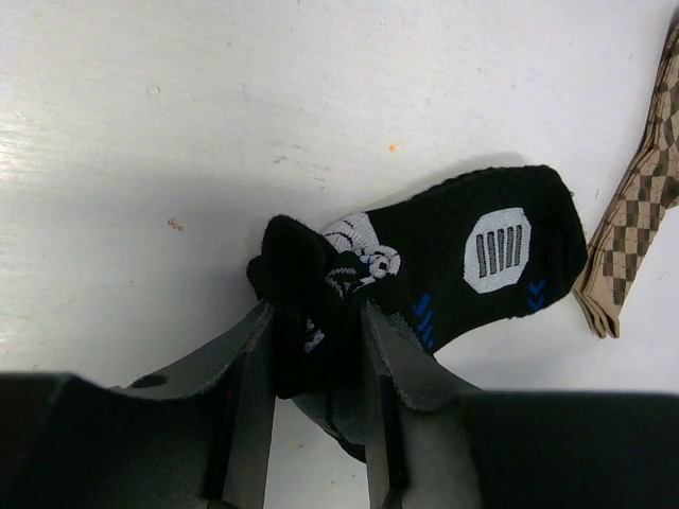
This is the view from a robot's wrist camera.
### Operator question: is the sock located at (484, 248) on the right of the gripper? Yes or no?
Yes

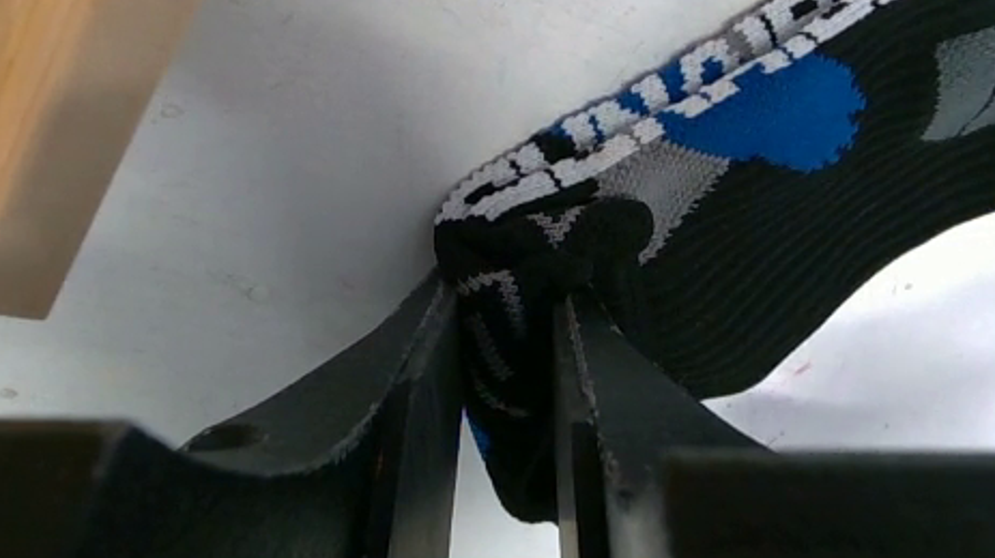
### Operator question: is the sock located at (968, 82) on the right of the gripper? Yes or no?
Yes

